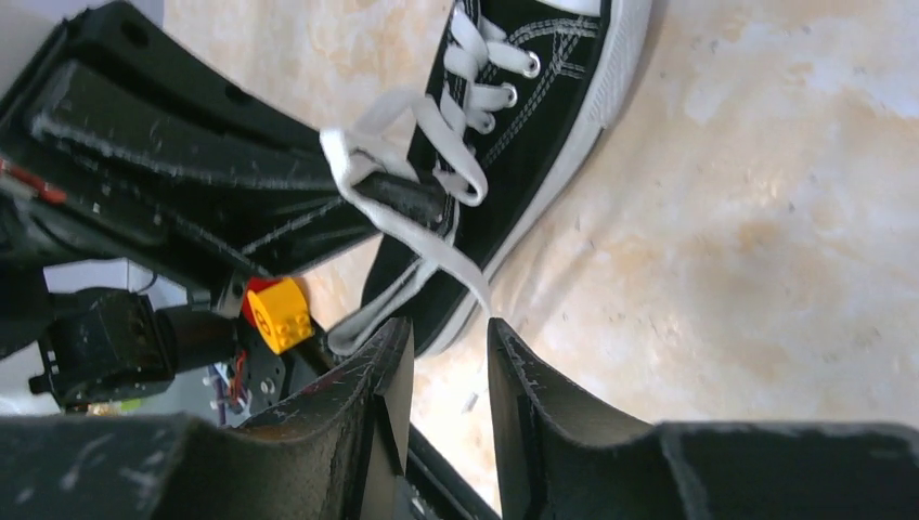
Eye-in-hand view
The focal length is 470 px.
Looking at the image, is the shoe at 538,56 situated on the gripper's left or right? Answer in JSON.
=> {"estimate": "right"}
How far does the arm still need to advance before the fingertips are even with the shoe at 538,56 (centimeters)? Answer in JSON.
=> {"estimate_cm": 10.2}
